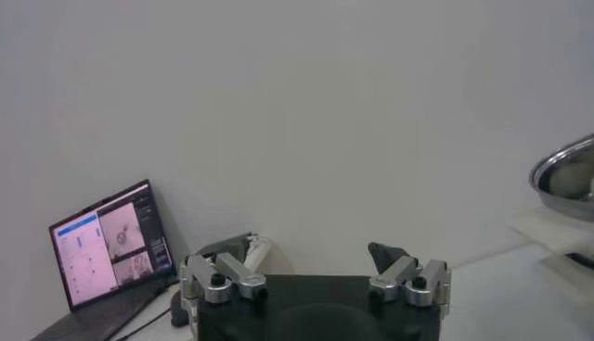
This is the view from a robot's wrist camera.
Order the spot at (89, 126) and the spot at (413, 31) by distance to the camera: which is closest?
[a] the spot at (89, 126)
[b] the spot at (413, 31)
[b]
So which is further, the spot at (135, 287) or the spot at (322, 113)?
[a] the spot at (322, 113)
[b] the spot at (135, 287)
[b]
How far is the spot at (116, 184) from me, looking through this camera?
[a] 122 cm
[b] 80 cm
[b]
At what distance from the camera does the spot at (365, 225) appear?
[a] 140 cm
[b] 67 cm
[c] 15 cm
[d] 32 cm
[b]
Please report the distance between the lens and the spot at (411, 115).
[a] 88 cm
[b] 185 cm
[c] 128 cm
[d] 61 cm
[d]
